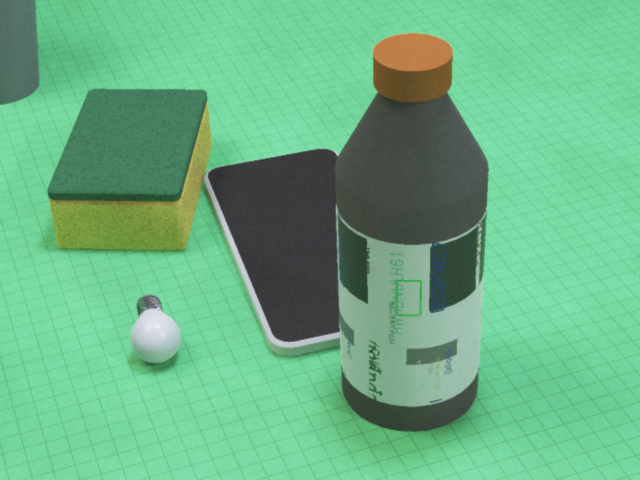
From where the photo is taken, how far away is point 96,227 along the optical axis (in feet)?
2.223

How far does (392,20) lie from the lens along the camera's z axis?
2.906ft

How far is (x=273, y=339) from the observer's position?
61.5 cm

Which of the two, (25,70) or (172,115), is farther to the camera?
(25,70)

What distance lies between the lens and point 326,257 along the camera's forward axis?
663 mm

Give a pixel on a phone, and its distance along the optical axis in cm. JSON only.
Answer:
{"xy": [284, 244], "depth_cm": 67.3}

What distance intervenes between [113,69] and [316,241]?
0.784 ft

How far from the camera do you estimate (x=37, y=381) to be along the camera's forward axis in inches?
23.93

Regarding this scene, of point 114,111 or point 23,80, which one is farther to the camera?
point 23,80

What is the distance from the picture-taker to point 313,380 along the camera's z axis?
1.977 feet

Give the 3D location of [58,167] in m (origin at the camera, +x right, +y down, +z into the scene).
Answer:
(-0.134, -0.037, 0.684)

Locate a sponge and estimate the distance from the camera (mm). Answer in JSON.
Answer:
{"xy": [132, 170], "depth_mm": 679}

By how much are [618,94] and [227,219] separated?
261 millimetres

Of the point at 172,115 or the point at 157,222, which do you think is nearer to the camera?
the point at 157,222

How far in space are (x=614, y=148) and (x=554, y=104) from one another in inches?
2.23

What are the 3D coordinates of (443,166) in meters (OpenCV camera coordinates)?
(0.047, -0.028, 0.505)

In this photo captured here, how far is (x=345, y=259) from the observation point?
540mm

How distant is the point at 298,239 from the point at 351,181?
0.536ft

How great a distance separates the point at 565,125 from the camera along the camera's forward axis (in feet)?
2.532
